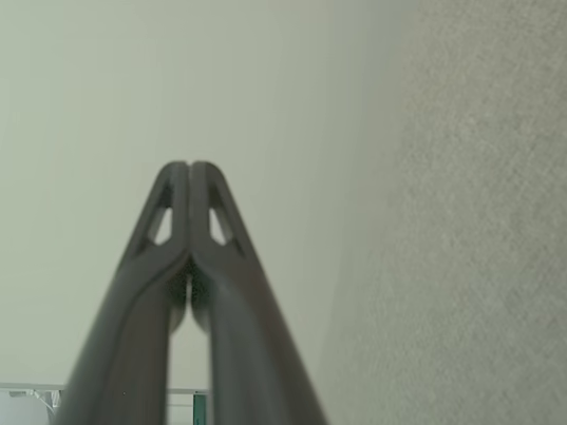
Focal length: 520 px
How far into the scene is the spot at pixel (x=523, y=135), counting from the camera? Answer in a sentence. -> The z-distance from the camera to the spot at pixel (x=523, y=135) is 167 millimetres.
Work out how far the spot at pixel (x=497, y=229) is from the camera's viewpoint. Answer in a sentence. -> The distance between the lens and the spot at pixel (x=497, y=229) is 182 millimetres.
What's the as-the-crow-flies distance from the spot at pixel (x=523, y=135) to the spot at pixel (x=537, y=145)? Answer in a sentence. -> The distance of the spot at pixel (x=523, y=135) from the spot at pixel (x=537, y=145) is about 7 millimetres.
